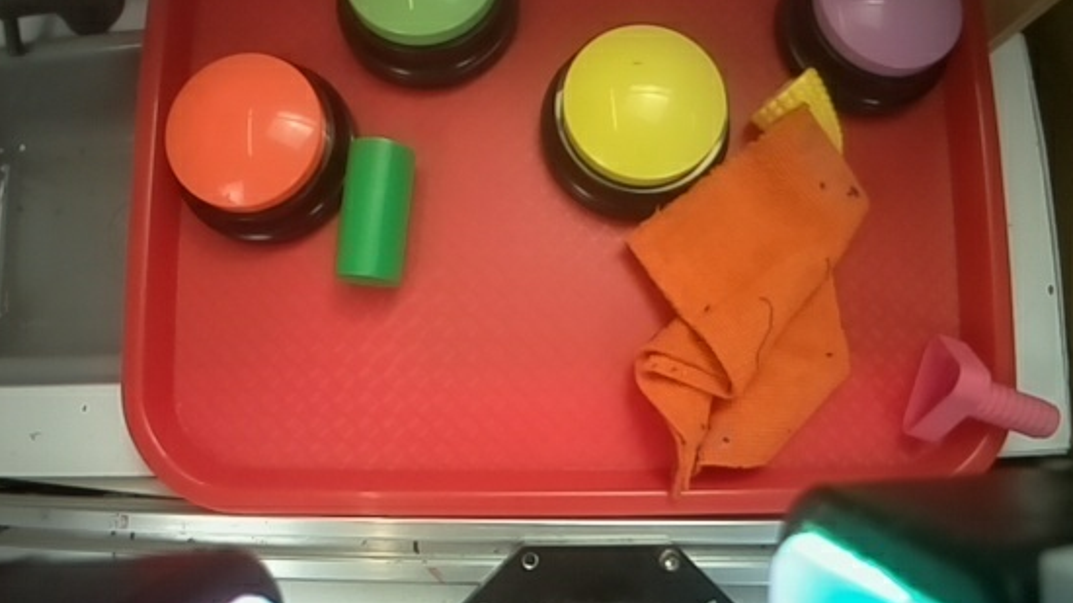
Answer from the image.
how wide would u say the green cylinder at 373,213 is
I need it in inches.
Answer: Around 1in, I'd say.
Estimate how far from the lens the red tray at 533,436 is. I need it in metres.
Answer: The red tray at 533,436 sits about 0.29m away.
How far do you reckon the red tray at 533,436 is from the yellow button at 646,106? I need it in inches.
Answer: Around 6in.
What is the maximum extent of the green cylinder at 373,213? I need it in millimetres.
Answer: Around 63mm long.
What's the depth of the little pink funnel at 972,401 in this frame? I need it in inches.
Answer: Close to 11in.
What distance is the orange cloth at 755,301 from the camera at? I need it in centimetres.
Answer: It's roughly 27cm from the lens.
